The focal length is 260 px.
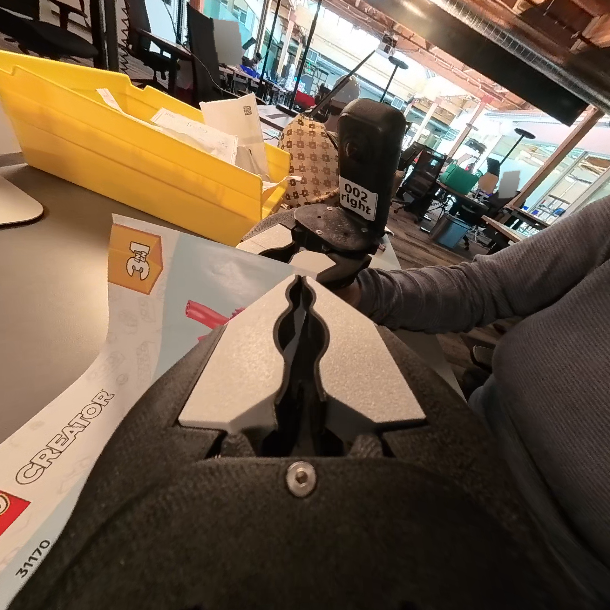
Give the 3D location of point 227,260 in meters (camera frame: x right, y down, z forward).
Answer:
(-0.042, -0.024, 0.139)

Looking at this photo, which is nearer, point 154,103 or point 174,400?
point 174,400

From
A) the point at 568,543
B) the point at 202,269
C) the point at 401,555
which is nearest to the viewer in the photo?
the point at 401,555

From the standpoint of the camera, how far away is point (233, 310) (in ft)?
0.479

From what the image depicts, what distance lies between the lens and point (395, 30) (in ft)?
16.242

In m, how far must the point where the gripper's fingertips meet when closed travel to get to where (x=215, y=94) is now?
2.257

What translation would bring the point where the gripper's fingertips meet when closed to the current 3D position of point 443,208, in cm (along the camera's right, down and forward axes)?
(268.2, -186.0, 480.9)

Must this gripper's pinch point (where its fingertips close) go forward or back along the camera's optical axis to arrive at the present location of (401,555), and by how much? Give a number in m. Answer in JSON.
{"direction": "back", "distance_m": 0.111}

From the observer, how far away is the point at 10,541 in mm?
107

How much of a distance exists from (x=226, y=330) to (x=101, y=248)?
0.788 feet

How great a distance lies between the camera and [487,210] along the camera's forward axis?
147.11 inches

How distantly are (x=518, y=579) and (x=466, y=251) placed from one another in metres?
5.273

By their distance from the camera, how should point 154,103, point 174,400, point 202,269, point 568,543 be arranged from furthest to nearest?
point 154,103 > point 568,543 > point 202,269 > point 174,400

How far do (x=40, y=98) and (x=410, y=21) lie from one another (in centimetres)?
626.9

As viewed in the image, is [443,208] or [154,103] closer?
[154,103]

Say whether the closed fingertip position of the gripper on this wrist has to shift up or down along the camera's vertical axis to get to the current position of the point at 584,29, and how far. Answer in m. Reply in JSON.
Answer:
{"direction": "up", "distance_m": 4.207}

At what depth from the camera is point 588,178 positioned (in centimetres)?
466.8

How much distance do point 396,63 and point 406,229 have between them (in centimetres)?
306.1

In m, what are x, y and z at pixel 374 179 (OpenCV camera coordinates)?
(0.051, -0.093, 0.189)

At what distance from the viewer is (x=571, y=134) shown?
14.688ft

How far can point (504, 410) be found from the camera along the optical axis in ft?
1.109

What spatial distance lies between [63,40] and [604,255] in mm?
3063

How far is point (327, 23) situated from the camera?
488.6 cm

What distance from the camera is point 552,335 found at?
28.5 centimetres

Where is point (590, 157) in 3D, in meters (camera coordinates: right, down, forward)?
(5.251, -2.711, 4.702)

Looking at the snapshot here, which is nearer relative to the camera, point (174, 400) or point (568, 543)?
point (174, 400)

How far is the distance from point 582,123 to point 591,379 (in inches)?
270.31
